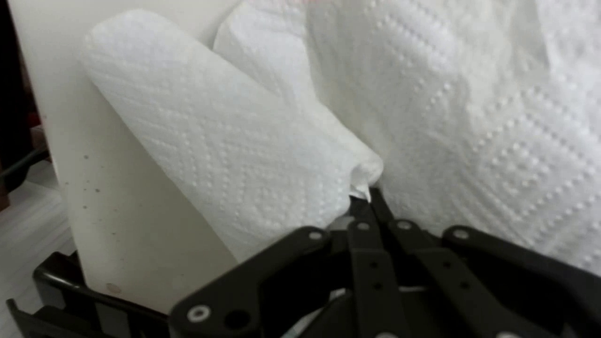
distant one of point (x=88, y=88), point (x=544, y=263):
Point (x=88, y=88)
nearer to lens (the white crumpled paper towel at (x=225, y=145) / the white counter at (x=136, y=234)):
The white crumpled paper towel
point (x=261, y=227) vs point (x=455, y=241) farther:
Point (x=261, y=227)
distance camera to point (x=120, y=314):
11.7 inches
point (x=207, y=72) observed depth:
5.6 inches
